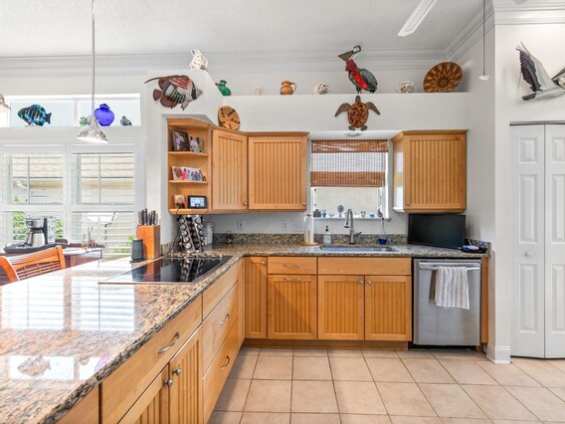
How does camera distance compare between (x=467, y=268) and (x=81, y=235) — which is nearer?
(x=467, y=268)

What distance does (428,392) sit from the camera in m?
2.20

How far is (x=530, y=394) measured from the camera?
2156 mm

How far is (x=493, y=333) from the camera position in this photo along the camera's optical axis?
2652 millimetres

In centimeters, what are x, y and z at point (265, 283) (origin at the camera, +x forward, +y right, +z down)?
(291, -16, 68)

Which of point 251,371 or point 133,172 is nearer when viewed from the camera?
point 251,371

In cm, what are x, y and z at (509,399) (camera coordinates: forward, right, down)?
(211, 160, 132)

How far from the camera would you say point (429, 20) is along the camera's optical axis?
112 inches

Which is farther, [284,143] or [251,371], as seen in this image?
[284,143]

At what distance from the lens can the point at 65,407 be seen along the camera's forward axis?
0.68m

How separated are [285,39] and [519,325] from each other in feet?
11.6

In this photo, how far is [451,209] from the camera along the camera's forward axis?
3.08 metres

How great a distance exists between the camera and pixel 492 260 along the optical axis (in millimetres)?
2670

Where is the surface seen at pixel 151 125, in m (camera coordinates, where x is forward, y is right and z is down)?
(2.72, -1.15, -0.76)

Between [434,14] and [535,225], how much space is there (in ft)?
6.89

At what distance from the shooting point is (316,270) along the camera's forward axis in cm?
288

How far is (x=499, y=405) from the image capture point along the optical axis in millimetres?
2048

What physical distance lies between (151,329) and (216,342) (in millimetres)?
968

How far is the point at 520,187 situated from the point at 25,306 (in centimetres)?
349

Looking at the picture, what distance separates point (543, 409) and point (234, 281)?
2337 millimetres

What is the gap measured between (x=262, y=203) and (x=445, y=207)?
1.89m
